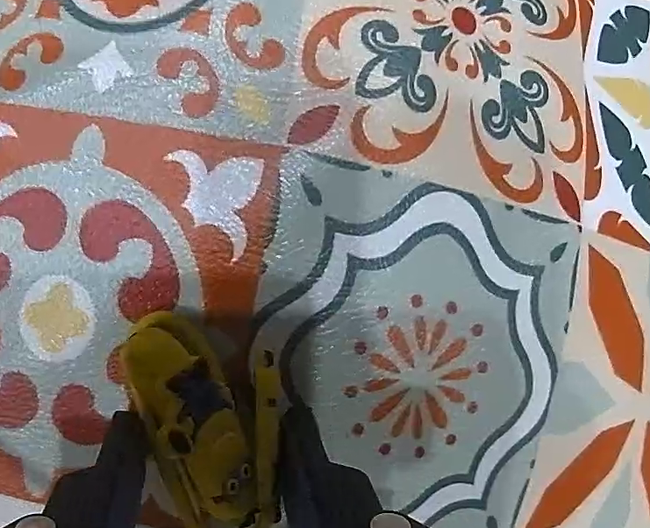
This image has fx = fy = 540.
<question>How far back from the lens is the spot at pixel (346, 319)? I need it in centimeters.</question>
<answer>About 13.4 cm.</answer>
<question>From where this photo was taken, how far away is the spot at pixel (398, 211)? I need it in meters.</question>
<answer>About 0.137 m.</answer>
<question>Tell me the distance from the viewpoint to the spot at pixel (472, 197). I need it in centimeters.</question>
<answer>About 14.3 cm.</answer>
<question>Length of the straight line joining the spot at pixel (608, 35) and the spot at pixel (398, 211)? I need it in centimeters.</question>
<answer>About 10.8 cm.</answer>
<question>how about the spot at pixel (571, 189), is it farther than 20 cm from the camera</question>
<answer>No.</answer>
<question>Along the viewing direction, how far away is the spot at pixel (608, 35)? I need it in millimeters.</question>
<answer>About 159 mm.</answer>
